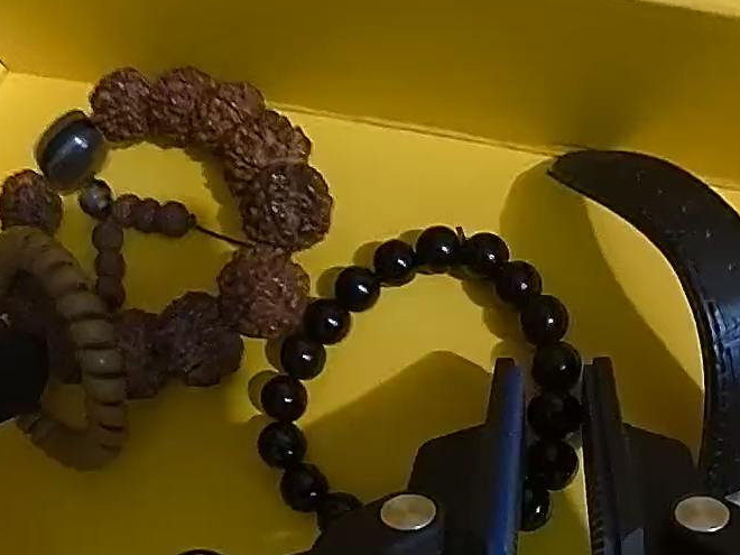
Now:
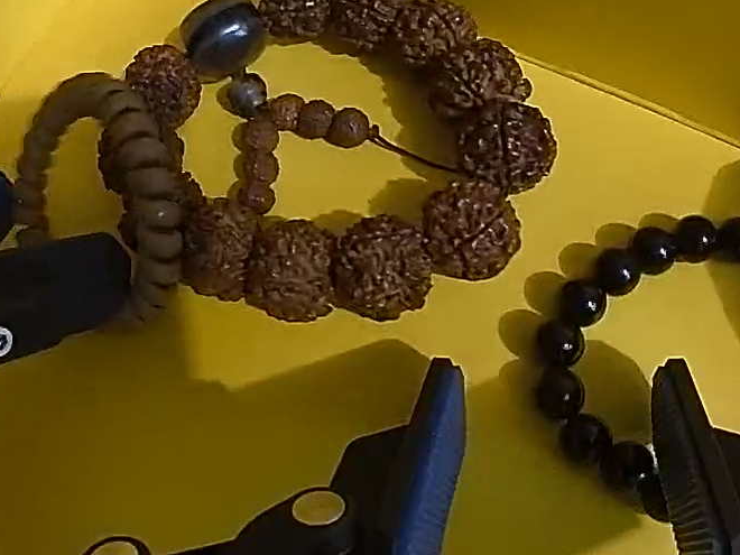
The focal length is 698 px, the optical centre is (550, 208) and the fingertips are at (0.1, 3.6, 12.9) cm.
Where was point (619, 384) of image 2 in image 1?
[409, 411]
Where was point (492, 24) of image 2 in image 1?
[287, 87]
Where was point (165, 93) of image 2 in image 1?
[27, 213]
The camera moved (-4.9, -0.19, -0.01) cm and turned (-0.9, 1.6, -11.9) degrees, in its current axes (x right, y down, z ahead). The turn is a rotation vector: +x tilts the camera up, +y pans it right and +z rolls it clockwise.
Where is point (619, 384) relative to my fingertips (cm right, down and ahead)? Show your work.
Match in image 1: (409, 411)
Lens distortion: small
Corrected for the turn = (409, 411) rotated by (0.9, -1.6, 11.9) degrees = (351, 365)
Parallax in x = 351 - 619 = -268 px
Pixels from centre = 351 - 550 = -199 px
Depth = (focal length × move right - pixels from centre × move ahead) / parallax = (698 × (-4.9) - (-199) × (-0.01)) / (-268) = (-3420.2 - 1.99) / (-268) = -3422.19 / (-268) = 12.8 cm
Right of the camera = (x - centre x) × depth / focal length = (619 - 550) × 12.8 / 698 = 1.3 cm
Down from the camera = (y - centre y) × depth / focal length = (384 - 208) × 12.8 / 698 = 3.2 cm
Offset = (right, down, depth) - fingertips = (1.3, 3.2, 12.8) - (0.1, 3.6, 12.9) = (1.2, -0.4, -0.1) cm
Between the fingers? yes
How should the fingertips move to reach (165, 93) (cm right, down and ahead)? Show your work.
Match in image 1: (27, 213)
Lens distortion: too large to triangulate
Depth by eye ≈ 14.0 cm
Right of the camera ≈ -8.8 cm
Down from the camera ≈ -2.6 cm
Offset = (right, down, depth) - fingertips = (-8.8, -2.6, 14.0) - (0.1, 3.6, 12.9) = (-8.9, -6.2, 1.1) cm
Between the fingers? no
